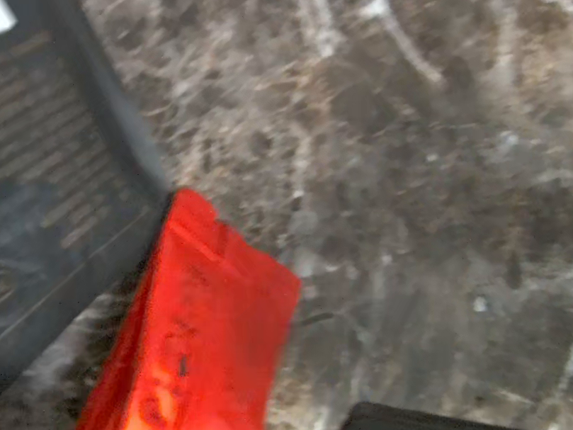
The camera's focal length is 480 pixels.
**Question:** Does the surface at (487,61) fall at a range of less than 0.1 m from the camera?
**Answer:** no

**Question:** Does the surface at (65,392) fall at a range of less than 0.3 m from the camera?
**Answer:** yes

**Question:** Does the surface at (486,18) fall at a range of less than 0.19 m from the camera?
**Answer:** no

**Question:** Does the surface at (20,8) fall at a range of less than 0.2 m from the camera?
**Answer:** yes

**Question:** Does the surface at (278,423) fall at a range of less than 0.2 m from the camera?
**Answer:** yes

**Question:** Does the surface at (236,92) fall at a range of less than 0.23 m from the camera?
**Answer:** yes

